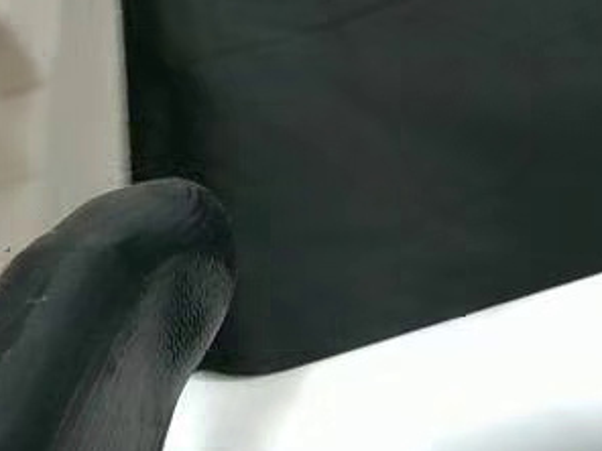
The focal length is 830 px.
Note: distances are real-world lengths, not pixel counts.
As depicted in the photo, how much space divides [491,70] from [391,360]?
0.485 ft

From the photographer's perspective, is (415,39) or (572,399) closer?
(572,399)

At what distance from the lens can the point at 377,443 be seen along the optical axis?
0.490 ft

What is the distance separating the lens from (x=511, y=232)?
0.209 metres

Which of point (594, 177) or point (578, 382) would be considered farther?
point (594, 177)

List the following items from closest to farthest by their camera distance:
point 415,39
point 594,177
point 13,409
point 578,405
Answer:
1. point 13,409
2. point 578,405
3. point 594,177
4. point 415,39

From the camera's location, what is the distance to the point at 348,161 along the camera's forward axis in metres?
0.253

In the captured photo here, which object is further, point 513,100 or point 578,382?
point 513,100

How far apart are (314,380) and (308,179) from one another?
0.332 ft

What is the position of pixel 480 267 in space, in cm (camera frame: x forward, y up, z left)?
(20.3, -1.0, -4.5)

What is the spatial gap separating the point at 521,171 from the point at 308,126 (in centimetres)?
7.9

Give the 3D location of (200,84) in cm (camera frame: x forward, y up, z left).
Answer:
(32.1, 5.5, 3.8)

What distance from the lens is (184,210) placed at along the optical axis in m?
0.090

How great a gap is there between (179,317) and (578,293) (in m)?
0.105

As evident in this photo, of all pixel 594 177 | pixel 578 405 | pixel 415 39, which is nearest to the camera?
pixel 578 405

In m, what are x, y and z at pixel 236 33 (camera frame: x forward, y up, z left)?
(0.351, 0.082, 0.027)

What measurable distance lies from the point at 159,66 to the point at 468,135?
149mm

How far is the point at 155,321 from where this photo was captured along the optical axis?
81mm

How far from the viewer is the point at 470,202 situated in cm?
22.2

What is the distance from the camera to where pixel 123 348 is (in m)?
0.074

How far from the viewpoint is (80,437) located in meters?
0.067

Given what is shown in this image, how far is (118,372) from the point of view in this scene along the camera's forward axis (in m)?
0.073

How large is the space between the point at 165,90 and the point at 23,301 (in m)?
0.263
